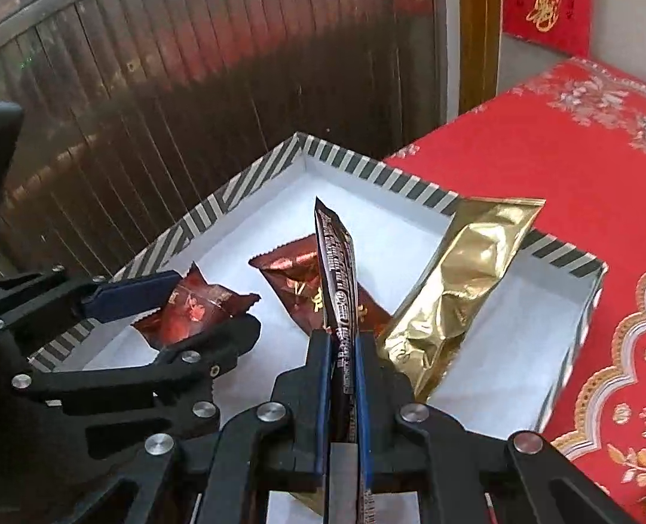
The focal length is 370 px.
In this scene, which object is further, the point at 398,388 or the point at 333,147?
the point at 333,147

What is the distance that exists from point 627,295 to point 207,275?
27.4cm

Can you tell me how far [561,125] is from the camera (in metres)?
0.289

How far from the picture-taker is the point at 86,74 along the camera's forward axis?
274mm

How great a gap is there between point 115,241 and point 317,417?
409mm

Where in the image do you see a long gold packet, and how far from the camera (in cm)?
(459, 283), 14.9 cm

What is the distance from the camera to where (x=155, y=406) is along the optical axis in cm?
10.5

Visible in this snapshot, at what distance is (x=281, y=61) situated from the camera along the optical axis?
402 mm

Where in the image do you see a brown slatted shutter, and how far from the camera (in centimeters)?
[167,80], 33.4 centimeters

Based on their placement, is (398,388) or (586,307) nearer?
(398,388)

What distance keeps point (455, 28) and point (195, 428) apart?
645 mm

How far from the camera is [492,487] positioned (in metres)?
0.064

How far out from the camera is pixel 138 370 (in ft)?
0.351

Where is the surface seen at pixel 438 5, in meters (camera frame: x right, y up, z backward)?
(0.185, 0.420, -0.473)

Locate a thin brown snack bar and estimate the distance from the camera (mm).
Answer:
[340,295], 131 mm

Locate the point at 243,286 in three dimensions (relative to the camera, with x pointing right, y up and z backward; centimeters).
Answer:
(-4.9, -1.6, -22.5)

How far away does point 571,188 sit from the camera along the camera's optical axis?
0.235 metres

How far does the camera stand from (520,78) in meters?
0.550

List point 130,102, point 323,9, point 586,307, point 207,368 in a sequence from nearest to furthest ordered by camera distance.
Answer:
point 207,368
point 586,307
point 130,102
point 323,9

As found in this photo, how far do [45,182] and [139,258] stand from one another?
0.222 metres
